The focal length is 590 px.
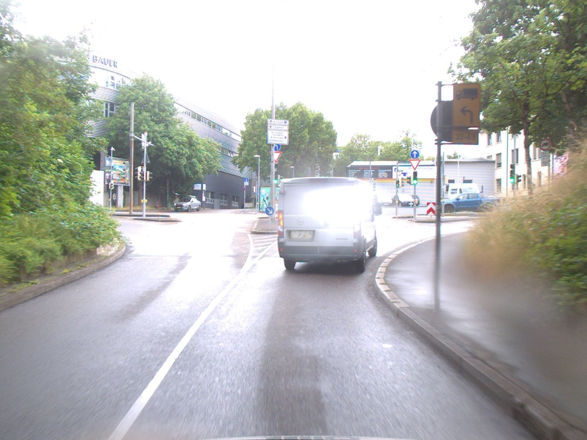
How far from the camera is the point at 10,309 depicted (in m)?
9.04

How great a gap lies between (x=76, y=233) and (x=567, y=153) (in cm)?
1094

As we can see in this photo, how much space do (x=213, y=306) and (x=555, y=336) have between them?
5.02 meters

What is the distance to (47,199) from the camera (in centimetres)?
1616

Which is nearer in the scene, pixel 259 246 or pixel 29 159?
pixel 29 159

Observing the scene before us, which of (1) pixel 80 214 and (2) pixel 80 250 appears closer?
(2) pixel 80 250

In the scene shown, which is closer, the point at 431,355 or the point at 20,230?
the point at 431,355

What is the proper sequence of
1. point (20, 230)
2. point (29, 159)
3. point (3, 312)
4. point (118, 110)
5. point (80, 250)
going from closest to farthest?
point (3, 312)
point (20, 230)
point (80, 250)
point (29, 159)
point (118, 110)

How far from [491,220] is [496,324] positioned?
574 cm

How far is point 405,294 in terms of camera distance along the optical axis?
10.3 meters

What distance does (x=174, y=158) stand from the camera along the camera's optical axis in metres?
66.8

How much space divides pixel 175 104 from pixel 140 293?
64057mm

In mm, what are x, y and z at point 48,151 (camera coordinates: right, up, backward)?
(-6793, 1809, -16259)

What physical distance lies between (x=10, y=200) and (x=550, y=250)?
1021 cm

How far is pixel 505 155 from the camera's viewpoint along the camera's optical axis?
78950 millimetres

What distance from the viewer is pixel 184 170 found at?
69.6 meters

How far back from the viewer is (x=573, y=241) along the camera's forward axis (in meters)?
8.40

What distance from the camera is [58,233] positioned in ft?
42.3

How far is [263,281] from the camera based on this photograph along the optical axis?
1270cm

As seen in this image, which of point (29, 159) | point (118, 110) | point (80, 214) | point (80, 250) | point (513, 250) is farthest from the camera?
point (118, 110)

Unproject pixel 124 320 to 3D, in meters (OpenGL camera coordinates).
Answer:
(-2.39, -1.35, -8.32)

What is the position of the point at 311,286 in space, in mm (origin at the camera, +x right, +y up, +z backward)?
(359, -1283, -11975)

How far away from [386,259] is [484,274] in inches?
175
